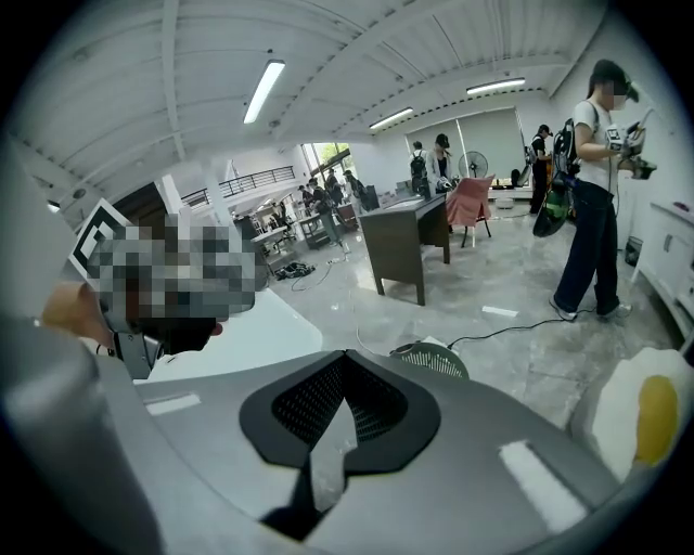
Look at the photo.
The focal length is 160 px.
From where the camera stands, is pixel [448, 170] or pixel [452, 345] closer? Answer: pixel [452, 345]
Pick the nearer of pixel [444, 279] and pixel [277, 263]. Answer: pixel [444, 279]
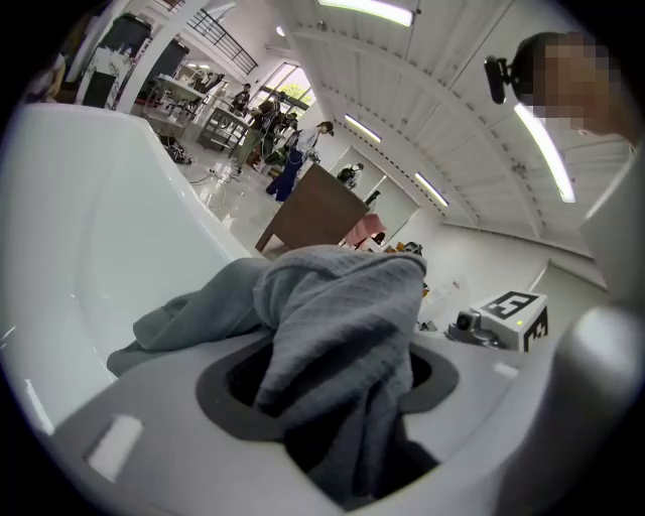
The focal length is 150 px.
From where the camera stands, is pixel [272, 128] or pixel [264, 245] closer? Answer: pixel [264, 245]
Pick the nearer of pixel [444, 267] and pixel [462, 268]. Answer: pixel [462, 268]
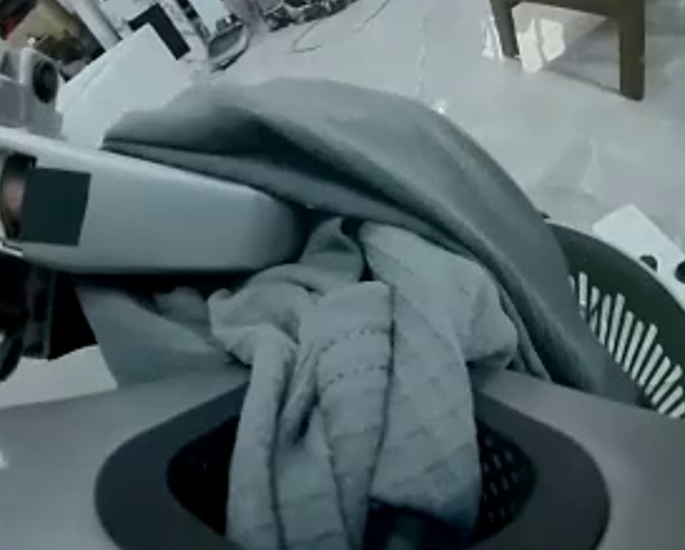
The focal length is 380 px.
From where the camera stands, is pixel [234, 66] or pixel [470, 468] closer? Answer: pixel [470, 468]
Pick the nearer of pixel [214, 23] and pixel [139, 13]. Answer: pixel [139, 13]
